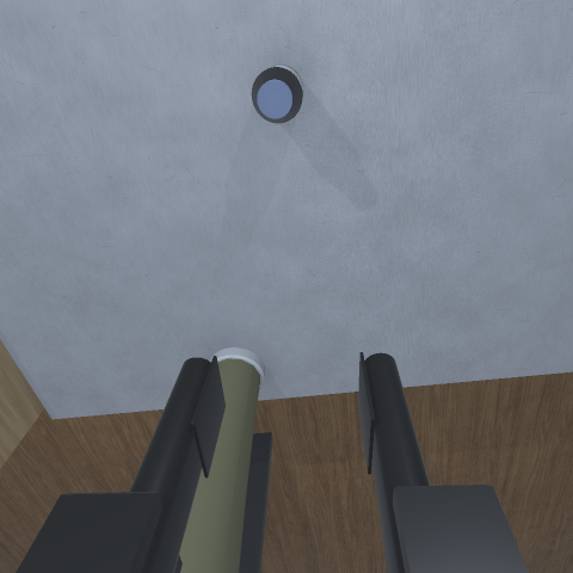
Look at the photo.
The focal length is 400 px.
In the wrist camera's image, what's the vertical gap between point column 270, row 90 and the gripper's pointing direction? Don't use digits.
up by three inches
Which of the two, point column 330, row 37 or the bottle, is closer to the fingers of the gripper?
the bottle
Determine whether point column 270, row 90 is positioned to the right of the gripper in the frame. (Y/N)
N
on the wrist cam picture how far up or down is point column 259, row 76 from where the fingers aim
Don't use digits.
up by three inches
So is point column 259, row 76 left of the fingers, or right of them?
left
If the hand keeps moving straight where it points, how far until the fingertips are level with point column 270, row 90? Don't use digits.
eleven inches
